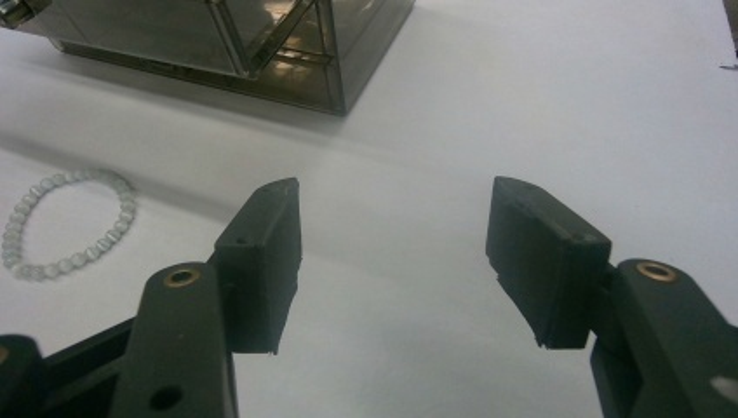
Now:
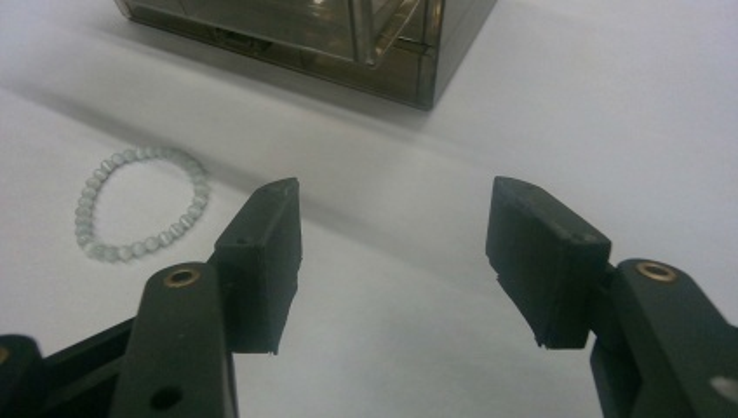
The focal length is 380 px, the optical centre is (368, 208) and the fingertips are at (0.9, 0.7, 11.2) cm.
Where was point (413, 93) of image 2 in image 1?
[327, 101]
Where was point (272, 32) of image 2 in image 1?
[180, 57]
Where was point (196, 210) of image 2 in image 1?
[122, 225]
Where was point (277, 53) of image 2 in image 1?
[201, 74]
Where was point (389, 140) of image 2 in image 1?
[307, 146]
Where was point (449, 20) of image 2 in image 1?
[345, 31]
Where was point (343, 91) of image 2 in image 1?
[266, 104]
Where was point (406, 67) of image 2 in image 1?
[316, 77]
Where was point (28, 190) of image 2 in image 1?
out of view
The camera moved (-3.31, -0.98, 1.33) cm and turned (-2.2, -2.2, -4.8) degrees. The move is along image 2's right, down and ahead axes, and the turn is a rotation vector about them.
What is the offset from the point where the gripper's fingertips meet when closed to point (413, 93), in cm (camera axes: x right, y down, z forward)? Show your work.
In image 1: (327, 101)
Lens distortion: small
Corrected for the turn = (327, 101) rotated by (2.2, 2.2, 4.8) degrees = (351, 83)
Shift in x = 351 - 413 = -62 px
Pixels from centre = 351 - 368 = -17 px
Depth = (focal length * move right - pixels from centre * move ahead) / shift = (380 * (-3.31) - (-17) * 1.33) / (-62) = (-1257.8 - (-22.61)) / (-62) = -1235.19 / (-62) = 19.9 cm
Right of the camera = (x - centre x) * depth / focal length = (413 - 368) * 19.9 / 380 = 2.4 cm
Down from the camera = (y - centre y) * depth / focal length = (93 - 208) * 19.9 / 380 = -6.0 cm
From the fingertips = (right, down, depth) - fingertips = (2.4, -6.0, 19.9) - (0.9, 0.7, 11.2) = (1.5, -6.7, 8.7) cm
Would the fingertips close on that exact spot? no
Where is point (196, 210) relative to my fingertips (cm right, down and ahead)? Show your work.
In image 1: (122, 225)
Lens distortion: small
Corrected for the turn = (122, 225) rotated by (2.2, 2.2, 4.8) degrees = (142, 191)
Shift in x = 142 - 196 = -54 px
Pixels from centre = 142 - 368 = -226 px
Depth = (focal length * move right - pixels from centre * move ahead) / shift = (380 * (-3.31) - (-226) * 1.33) / (-54) = (-1257.8 - (-300.58)) / (-54) = -957.22 / (-54) = 17.7 cm
Right of the camera = (x - centre x) * depth / focal length = (196 - 368) * 17.7 / 380 = -8.0 cm
Down from the camera = (y - centre y) * depth / focal length = (210 - 208) * 17.7 / 380 = 0.1 cm
From the fingertips = (right, down, depth) - fingertips = (-8.0, 0.1, 17.7) - (0.9, 0.7, 11.2) = (-8.9, -0.6, 6.5) cm
Would the fingertips close on that exact spot? no
